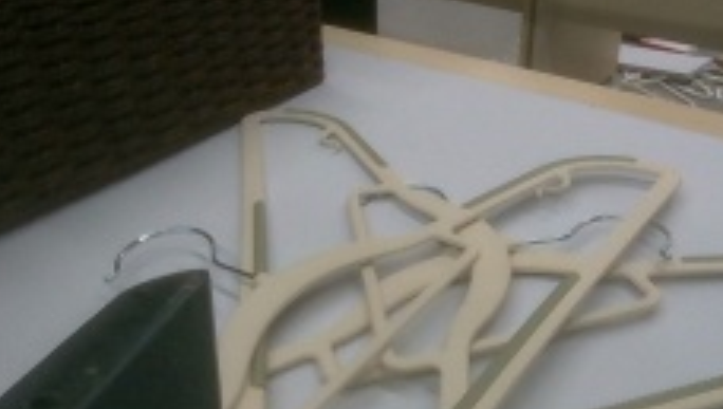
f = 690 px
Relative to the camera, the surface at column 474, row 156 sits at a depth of 0.436 metres.
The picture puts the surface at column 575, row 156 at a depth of 0.425 metres.
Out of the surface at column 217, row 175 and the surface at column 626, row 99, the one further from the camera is the surface at column 626, row 99.
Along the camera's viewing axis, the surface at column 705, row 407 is 0.241 metres out.
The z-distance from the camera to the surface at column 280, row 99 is 0.525 metres.
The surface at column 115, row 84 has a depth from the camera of 0.414 metres.
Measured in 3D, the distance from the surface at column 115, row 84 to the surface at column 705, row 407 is 0.349 metres.
